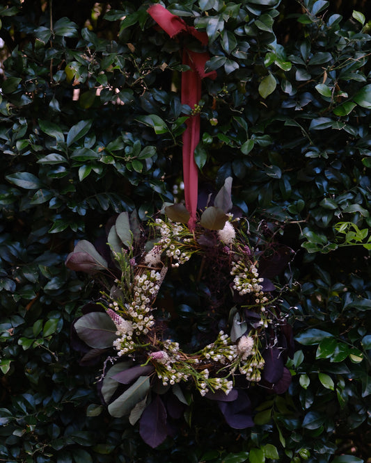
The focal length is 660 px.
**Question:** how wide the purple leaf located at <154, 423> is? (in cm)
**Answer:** About 4.3 cm

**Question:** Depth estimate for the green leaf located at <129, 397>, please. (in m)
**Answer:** About 1.051 m

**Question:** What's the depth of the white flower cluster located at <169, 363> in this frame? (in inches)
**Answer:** About 42.0 in

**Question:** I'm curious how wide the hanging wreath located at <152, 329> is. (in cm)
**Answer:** About 34.7 cm

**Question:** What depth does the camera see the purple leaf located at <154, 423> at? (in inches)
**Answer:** About 42.1 in

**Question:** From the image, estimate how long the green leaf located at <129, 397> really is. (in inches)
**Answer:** About 3.3 in

